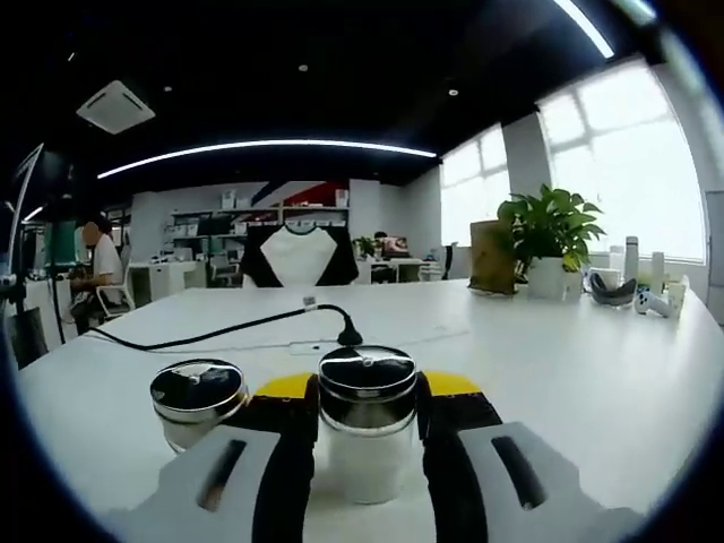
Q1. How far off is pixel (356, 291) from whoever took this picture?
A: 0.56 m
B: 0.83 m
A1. B

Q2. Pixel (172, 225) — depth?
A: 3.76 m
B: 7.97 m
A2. A

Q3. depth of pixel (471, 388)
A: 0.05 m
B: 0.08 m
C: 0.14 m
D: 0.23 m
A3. B

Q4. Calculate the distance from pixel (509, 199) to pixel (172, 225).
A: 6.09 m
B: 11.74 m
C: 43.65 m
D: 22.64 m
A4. A

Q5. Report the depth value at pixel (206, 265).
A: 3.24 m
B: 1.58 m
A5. A

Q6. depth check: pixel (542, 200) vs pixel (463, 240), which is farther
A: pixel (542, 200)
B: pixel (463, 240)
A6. B

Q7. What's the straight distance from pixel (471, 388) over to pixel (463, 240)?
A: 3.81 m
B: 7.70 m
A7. A

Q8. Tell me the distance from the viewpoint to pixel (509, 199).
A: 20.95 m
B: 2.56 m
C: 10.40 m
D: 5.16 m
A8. B

